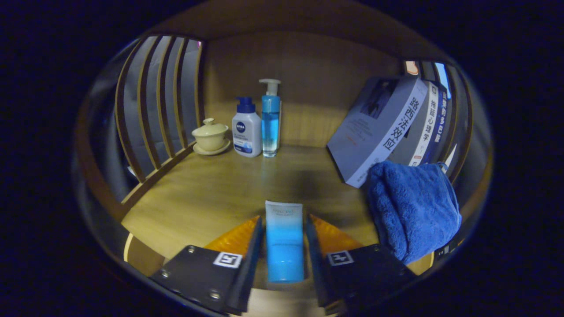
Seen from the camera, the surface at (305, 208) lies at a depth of 0.189 m.
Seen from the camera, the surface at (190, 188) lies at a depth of 0.199 m.
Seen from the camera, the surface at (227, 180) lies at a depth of 0.230 m.
